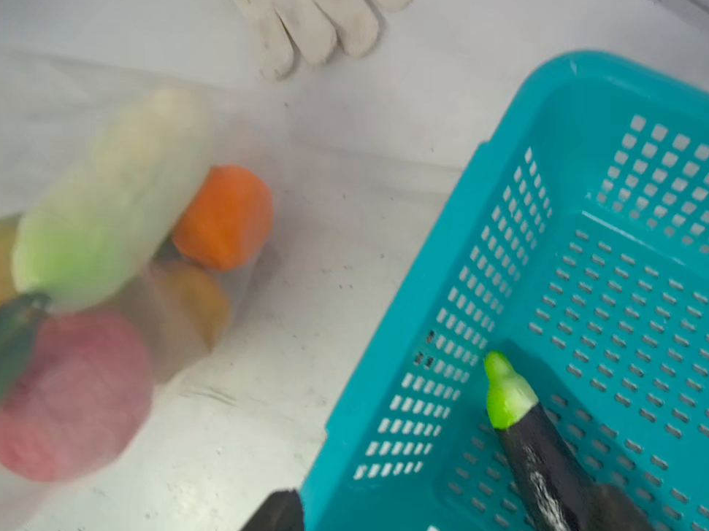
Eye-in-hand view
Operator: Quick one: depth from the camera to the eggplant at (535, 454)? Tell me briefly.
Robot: Close to 250 millimeters.
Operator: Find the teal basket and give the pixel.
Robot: (511, 204)
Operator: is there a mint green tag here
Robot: Nope
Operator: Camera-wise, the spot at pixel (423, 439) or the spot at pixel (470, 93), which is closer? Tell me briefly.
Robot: The spot at pixel (423, 439).
